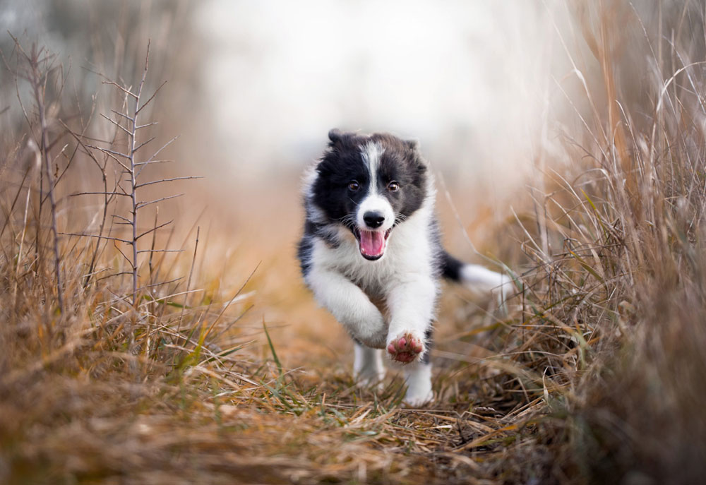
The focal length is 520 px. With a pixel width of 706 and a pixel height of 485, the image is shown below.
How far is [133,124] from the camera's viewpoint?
2217 mm

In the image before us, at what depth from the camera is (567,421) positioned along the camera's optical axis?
1.71m

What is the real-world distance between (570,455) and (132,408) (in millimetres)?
1371

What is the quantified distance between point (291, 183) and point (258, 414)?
11.3 metres

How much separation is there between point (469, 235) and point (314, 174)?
7.86 feet

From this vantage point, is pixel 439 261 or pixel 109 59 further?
pixel 109 59

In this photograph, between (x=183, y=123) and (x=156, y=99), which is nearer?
(x=156, y=99)

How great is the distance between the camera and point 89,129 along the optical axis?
148 inches

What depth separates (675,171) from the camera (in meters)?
2.47

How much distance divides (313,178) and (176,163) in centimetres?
460

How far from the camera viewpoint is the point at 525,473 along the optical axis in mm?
1726

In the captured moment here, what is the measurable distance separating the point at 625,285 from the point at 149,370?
1.96 metres

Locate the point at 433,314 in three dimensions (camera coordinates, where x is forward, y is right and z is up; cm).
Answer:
(312, 48, -43)

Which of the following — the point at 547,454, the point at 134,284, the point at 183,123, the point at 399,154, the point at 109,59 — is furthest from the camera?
the point at 183,123

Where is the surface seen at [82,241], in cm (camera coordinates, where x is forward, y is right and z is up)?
(273, -142, 0)

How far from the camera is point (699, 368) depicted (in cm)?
139

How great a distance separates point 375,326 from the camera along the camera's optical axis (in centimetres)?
285

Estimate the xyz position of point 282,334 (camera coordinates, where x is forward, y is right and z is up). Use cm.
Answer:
(469, -64, -83)

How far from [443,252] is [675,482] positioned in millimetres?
2550

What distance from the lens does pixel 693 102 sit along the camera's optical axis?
2568 mm

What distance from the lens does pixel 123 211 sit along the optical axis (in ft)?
13.1

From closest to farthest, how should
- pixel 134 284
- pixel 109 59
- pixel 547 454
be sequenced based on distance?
pixel 547 454 < pixel 134 284 < pixel 109 59

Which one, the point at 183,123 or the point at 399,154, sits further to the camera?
the point at 183,123
